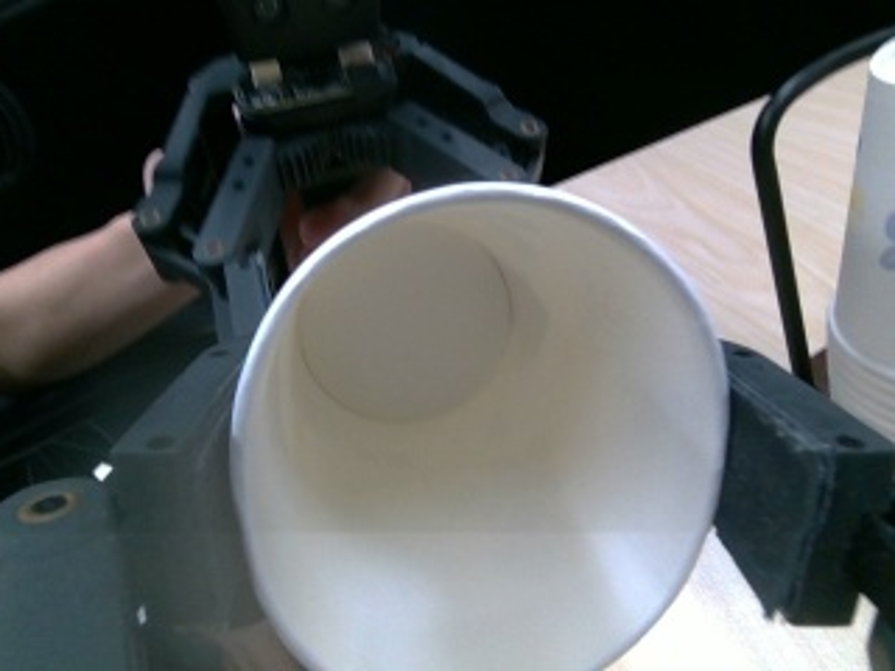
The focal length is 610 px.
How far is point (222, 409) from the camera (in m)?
0.076
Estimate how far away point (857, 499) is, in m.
0.065
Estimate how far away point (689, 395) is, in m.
0.084
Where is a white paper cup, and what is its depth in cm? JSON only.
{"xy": [482, 406], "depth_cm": 14.1}
